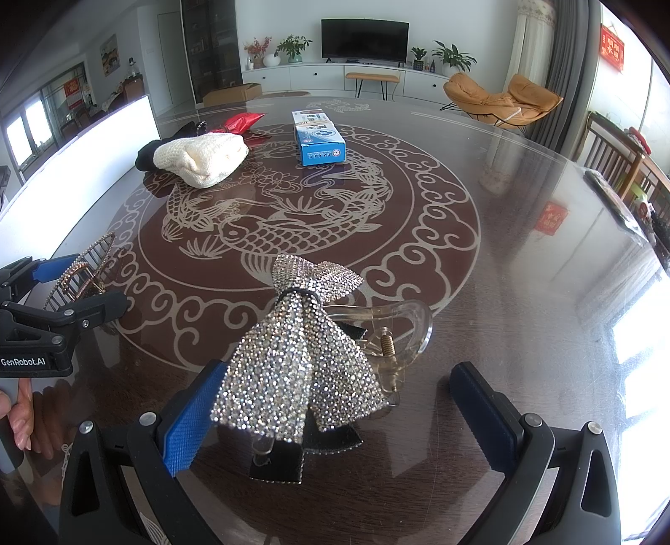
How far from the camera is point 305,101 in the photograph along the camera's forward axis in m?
0.412

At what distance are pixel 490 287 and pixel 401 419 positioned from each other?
97mm

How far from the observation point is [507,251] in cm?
16.0

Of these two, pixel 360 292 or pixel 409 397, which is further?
pixel 360 292

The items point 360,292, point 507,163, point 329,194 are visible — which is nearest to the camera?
point 360,292

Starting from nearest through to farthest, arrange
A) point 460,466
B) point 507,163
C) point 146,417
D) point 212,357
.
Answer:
point 146,417
point 460,466
point 212,357
point 507,163

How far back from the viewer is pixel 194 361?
113mm

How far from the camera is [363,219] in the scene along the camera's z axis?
0.177 metres

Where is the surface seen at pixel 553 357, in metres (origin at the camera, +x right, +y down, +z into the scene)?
(0.130, 0.048, 0.107)

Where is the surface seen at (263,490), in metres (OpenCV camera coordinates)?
(-0.030, 0.089, 0.076)

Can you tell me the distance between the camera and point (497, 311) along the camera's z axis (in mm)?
129

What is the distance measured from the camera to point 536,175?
256 mm

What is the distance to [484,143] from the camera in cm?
30.5

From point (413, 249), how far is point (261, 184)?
140 mm

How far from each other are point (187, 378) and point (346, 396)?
9.0 centimetres

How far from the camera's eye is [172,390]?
102 millimetres

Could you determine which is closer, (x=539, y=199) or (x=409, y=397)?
(x=409, y=397)

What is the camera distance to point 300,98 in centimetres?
43.0

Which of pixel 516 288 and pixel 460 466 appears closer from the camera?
pixel 460 466

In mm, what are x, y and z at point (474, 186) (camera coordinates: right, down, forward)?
(133, -85, 215)

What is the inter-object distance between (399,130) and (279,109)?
8.79 inches

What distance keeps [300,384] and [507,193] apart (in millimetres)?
264

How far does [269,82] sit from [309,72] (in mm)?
483
